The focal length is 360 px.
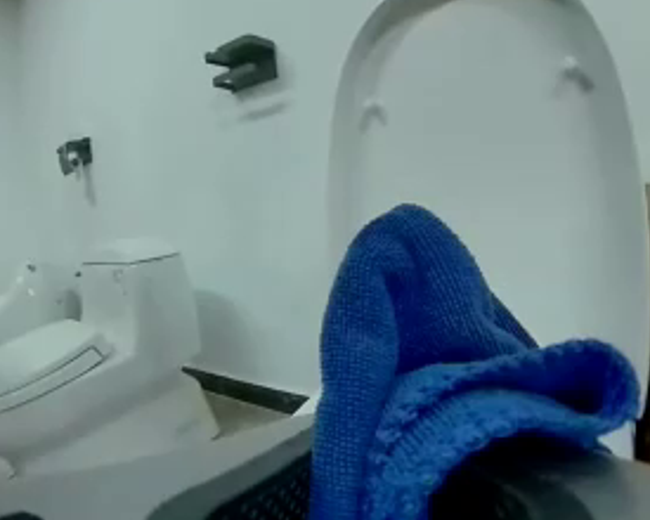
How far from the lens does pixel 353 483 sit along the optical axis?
0.249ft

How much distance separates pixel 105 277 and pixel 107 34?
3.789 feet

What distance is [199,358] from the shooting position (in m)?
1.424

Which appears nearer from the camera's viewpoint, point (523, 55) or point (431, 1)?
point (523, 55)

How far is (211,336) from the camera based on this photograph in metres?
1.341

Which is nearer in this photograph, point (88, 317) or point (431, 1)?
point (431, 1)

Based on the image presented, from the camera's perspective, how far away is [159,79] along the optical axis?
1.188 meters

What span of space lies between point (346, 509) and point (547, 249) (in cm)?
38.2

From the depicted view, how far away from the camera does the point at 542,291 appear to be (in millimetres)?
365

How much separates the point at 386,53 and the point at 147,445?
1.148 metres

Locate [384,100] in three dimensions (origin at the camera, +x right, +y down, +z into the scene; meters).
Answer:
(0.080, -0.226, 0.471)

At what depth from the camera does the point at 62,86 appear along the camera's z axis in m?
1.681

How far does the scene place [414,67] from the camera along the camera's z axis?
43.6 centimetres

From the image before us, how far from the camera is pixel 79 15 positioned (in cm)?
147.9

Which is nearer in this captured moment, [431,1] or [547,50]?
[547,50]

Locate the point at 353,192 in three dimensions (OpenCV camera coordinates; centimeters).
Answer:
(4.1, -9.8, 51.4)

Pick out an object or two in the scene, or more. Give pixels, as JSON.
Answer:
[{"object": "cloth", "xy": [429, 381]}]

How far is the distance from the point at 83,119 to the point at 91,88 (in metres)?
0.165
